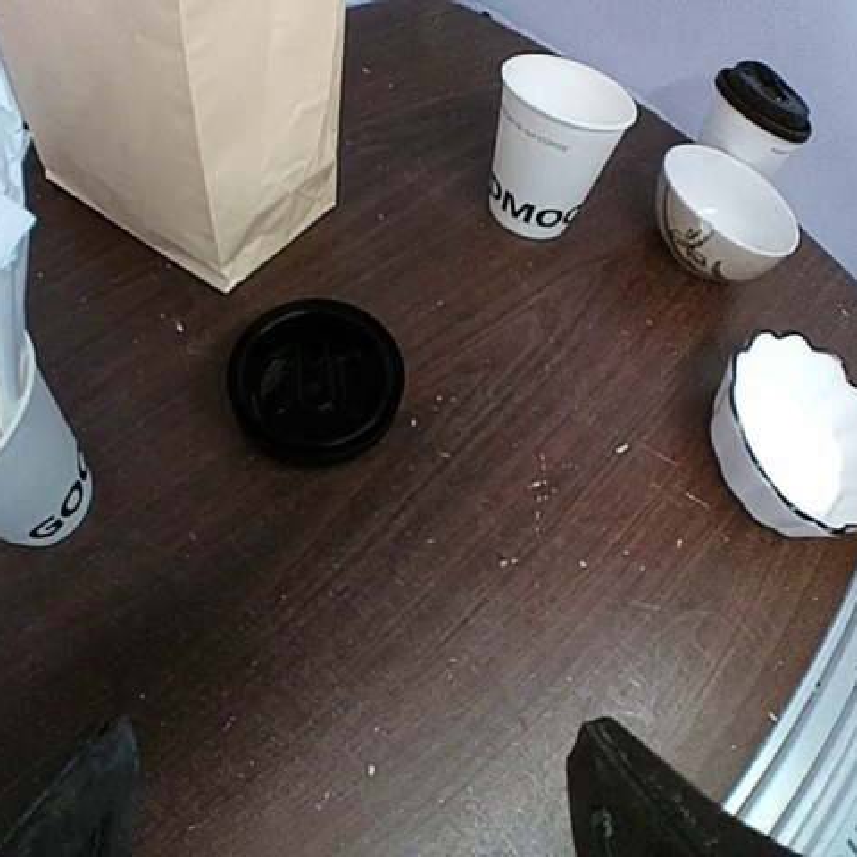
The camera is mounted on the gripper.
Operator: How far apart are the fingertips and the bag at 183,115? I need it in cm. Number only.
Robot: 26.8
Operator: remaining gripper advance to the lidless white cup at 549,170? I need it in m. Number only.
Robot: 0.312
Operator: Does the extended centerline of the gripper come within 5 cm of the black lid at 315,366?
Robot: Yes.
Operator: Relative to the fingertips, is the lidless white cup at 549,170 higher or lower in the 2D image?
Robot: Higher.
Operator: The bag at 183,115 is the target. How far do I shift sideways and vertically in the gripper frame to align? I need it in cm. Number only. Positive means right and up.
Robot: (-8.0, 12.7)
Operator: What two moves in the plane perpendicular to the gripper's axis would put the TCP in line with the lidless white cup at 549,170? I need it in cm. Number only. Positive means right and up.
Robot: (12.0, 10.6)
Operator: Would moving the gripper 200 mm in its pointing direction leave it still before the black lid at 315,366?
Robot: Yes.
